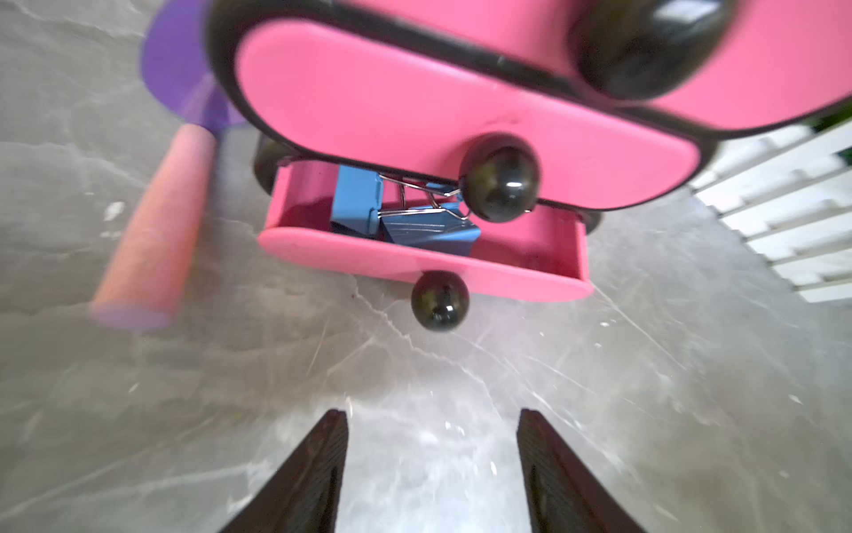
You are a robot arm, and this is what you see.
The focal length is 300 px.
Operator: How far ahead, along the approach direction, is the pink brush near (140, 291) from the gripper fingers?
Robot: 3.6 cm.
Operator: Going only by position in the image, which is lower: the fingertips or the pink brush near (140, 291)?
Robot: The fingertips.
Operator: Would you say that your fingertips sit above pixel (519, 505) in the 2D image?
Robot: Yes.
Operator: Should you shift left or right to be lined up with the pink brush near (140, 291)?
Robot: Left.
